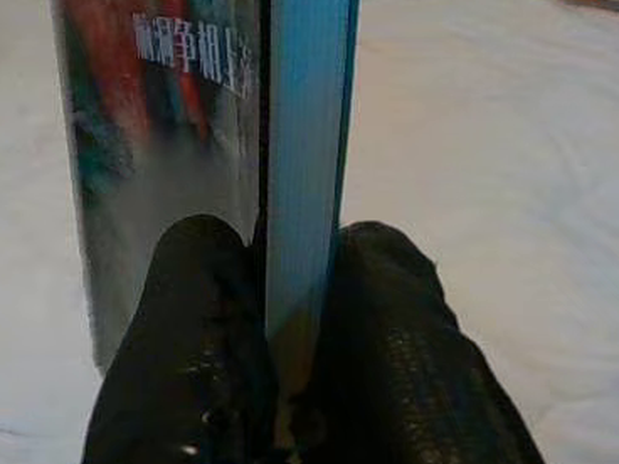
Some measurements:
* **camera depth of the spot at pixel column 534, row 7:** 27.9 inches
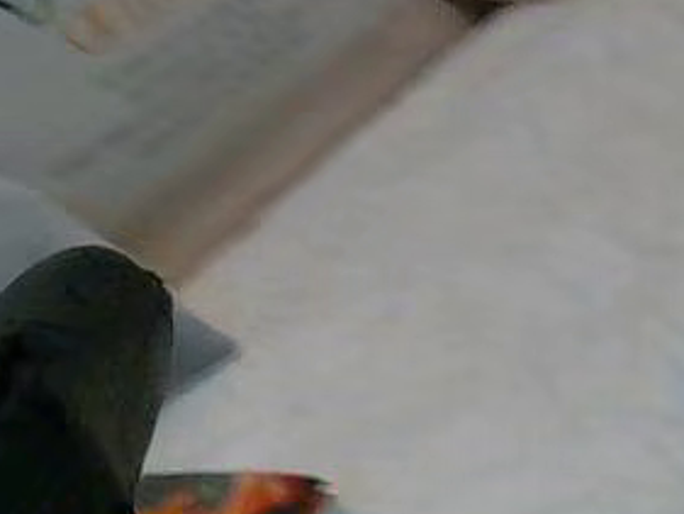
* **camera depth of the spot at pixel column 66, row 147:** 31.7 inches
